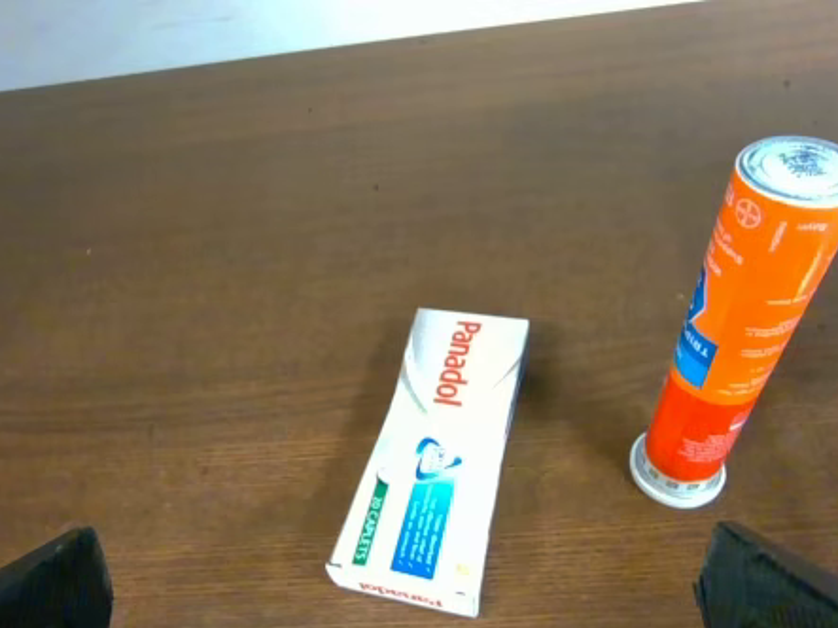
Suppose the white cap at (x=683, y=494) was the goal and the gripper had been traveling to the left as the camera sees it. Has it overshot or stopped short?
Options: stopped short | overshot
overshot
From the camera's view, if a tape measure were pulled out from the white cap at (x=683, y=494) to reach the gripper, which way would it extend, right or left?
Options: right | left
left
